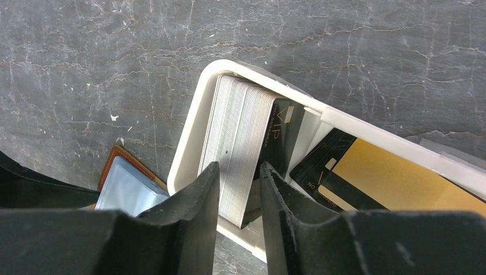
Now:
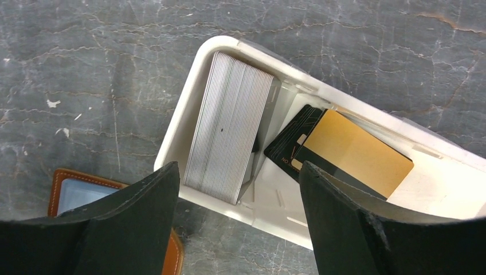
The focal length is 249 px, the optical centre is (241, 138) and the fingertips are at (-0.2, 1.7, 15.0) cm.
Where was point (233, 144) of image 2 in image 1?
[237, 168]
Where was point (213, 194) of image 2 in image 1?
[222, 215]
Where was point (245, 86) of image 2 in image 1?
[244, 108]
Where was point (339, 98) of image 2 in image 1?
[346, 125]
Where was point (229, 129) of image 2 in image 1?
[233, 152]
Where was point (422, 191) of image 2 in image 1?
out of view
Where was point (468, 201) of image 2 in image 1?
out of view
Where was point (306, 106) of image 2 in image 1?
[335, 129]
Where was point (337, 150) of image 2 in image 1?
[375, 180]
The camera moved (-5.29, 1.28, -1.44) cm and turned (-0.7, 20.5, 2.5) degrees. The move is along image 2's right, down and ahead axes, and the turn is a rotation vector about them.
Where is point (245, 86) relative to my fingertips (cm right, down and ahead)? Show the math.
Same point in image 1: (244, 108)
Lens distortion: small
Corrected for the turn = (244, 108) rotated by (0.7, -20.5, -2.5) degrees = (150, 105)
Disparity in x = 150 - 245 = -95 px
Pixels from centre = 150 - 241 = -91 px
Depth = (focal length · move right - pixels from centre · move ahead) / disparity = (249 · (-5.29) - (-91) · (-1.44)) / (-95) = (-1317.21 - 131.04) / (-95) = -1448.25 / (-95) = 15.2 cm
Right of the camera = (x - centre x) · depth / focal length = (245 - 241) · 15.2 / 249 = 0.2 cm
Down from the camera = (y - centre y) · depth / focal length = (86 - 138) · 15.2 / 249 = -3.2 cm
Offset = (right, down, depth) - fingertips = (0.2, -3.2, 15.2) - (-0.2, 1.7, 15.0) = (0.4, -4.9, 0.2) cm
Between the fingers? no
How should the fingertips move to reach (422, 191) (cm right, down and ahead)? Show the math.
Same point in image 1: out of view, so can't triangulate
Depth by eye ≈ 20.9 cm
Right of the camera ≈ 15.4 cm
Down from the camera ≈ 4.5 cm
Offset = (right, down, depth) - fingertips = (15.4, 4.5, 20.9) - (-0.2, 1.7, 15.0) = (15.6, 2.8, 5.9) cm
Between the fingers? no
